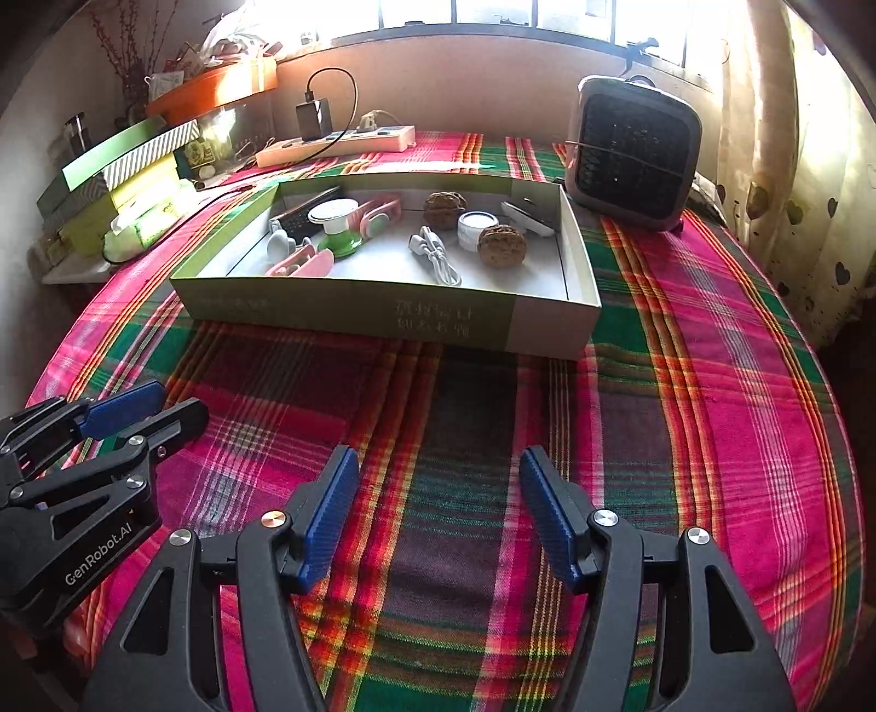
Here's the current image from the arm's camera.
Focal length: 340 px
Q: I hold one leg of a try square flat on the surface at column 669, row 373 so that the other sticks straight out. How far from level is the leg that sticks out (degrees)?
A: 90 deg.
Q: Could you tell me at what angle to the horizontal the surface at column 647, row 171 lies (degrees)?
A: 87 deg.
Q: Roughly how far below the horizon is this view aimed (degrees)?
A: 50 deg.
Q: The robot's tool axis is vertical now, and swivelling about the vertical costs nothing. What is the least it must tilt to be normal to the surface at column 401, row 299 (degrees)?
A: 89 deg.
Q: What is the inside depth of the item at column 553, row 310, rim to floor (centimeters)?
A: 3.5cm.
